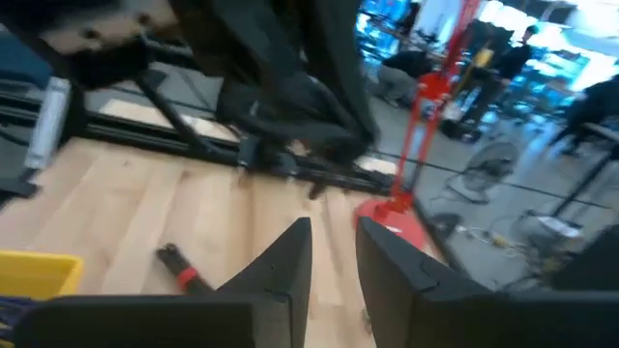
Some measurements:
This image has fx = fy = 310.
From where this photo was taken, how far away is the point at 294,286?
6.1 centimetres

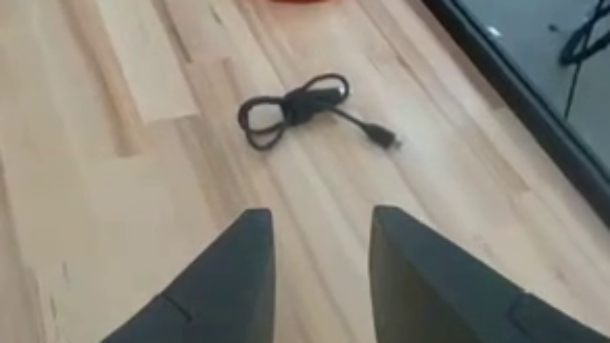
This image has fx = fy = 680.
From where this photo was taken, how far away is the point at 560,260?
46.9 centimetres

